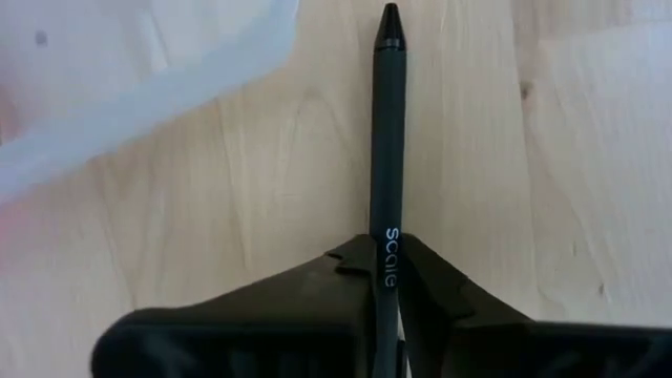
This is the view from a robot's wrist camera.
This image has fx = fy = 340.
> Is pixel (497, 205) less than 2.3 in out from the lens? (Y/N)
N
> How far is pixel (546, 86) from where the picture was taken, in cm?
10.3 cm
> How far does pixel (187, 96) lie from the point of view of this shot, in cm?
10.5 cm
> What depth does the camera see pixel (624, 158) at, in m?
0.105 m
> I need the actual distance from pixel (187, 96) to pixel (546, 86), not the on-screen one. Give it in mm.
111 mm
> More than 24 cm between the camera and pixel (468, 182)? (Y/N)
N
